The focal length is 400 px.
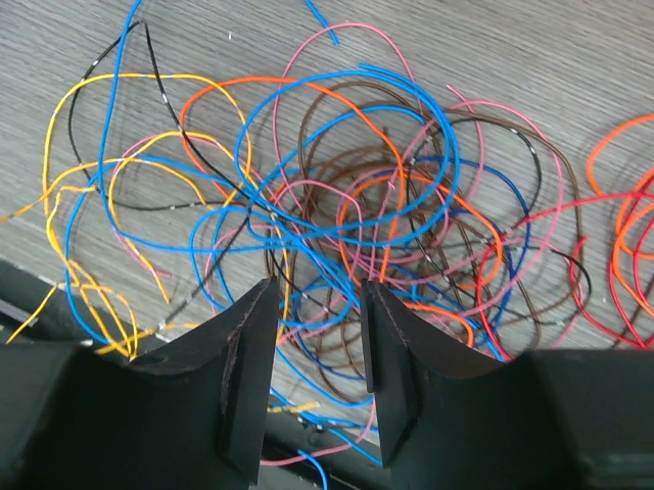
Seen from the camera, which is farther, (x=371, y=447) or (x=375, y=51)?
(x=371, y=447)

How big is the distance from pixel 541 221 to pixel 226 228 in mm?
166

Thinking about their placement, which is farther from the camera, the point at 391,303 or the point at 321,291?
the point at 321,291

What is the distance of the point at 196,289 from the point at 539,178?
19.4 centimetres

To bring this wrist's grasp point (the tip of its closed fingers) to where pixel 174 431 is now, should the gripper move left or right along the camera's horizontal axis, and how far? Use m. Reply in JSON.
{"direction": "left", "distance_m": 0.019}

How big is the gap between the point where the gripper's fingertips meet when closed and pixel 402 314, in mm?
49

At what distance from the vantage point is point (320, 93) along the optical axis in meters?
0.205

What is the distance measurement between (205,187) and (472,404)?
19.9 cm

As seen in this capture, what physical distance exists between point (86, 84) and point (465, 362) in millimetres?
241

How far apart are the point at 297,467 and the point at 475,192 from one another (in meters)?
0.195

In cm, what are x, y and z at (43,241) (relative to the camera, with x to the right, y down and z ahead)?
(-17.1, -0.2, 23.8)

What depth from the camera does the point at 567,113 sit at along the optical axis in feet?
0.635

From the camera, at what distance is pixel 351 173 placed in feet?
0.680

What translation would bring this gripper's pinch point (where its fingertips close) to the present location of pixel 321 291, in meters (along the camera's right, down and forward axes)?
(-0.001, 0.008, 0.070)

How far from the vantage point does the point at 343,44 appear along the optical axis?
0.200m

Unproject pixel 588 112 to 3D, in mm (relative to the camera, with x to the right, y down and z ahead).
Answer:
(126, -64, 193)

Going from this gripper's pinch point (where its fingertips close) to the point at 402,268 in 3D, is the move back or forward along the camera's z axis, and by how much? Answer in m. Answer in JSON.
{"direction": "forward", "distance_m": 0.059}

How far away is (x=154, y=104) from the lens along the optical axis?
0.216 m

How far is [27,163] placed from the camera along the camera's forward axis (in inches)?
9.06

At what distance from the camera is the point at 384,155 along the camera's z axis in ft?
0.674

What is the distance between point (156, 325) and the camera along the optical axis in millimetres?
238

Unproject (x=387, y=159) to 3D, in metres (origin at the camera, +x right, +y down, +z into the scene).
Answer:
(0.030, -0.044, 0.206)

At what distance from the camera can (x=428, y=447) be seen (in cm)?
6.3

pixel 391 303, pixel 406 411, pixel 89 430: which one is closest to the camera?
pixel 89 430

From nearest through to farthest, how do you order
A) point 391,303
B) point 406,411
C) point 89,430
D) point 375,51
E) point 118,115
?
point 89,430 → point 406,411 → point 391,303 → point 375,51 → point 118,115

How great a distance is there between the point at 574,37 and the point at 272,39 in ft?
0.481

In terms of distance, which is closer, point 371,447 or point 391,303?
point 391,303
